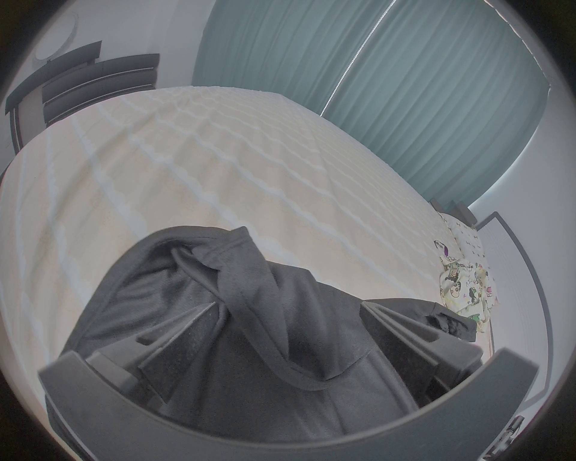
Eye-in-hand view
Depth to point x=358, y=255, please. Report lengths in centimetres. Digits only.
20.9
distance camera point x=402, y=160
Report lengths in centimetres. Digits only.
110.5
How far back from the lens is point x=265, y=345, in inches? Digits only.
3.6
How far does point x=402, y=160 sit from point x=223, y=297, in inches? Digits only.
63.5
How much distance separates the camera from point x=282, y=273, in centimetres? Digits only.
12.7
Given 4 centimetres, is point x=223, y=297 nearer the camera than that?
no
